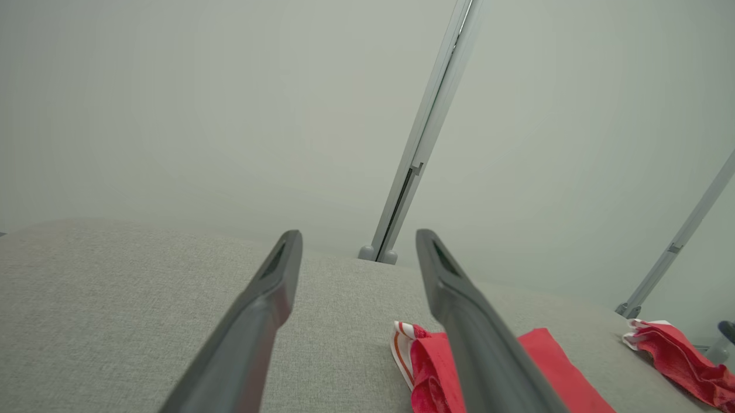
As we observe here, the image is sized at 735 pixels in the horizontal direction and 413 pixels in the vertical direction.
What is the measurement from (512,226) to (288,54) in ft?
2.488

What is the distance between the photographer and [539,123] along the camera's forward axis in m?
0.753

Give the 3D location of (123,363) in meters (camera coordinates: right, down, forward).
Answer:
(-0.180, 0.116, 0.194)

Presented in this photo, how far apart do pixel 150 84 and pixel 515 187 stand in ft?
3.030

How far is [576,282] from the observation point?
975mm

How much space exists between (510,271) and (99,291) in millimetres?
982

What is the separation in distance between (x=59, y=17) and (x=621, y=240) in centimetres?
159.7

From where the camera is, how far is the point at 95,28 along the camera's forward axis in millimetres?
532

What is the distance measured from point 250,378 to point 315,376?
8.01 inches

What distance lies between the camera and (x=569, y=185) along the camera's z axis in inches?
32.86

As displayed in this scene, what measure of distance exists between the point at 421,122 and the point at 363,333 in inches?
21.89

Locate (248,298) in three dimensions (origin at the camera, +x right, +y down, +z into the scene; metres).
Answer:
(-0.031, 0.024, 0.073)

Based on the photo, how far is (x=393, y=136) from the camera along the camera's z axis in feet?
2.330

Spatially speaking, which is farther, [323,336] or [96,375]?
[323,336]

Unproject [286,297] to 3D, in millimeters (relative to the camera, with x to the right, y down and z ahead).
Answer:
(-23, 26, 80)

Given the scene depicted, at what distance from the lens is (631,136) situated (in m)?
0.811

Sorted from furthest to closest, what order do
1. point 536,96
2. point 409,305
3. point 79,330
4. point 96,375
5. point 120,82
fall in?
point 536,96 > point 120,82 > point 409,305 > point 79,330 > point 96,375

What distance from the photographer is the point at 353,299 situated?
34.4cm

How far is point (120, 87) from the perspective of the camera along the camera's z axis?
1.885ft

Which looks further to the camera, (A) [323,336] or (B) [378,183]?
(B) [378,183]

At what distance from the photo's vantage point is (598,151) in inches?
31.87

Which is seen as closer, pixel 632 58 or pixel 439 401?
pixel 439 401

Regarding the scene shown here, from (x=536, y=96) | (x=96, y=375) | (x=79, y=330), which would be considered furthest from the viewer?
(x=536, y=96)
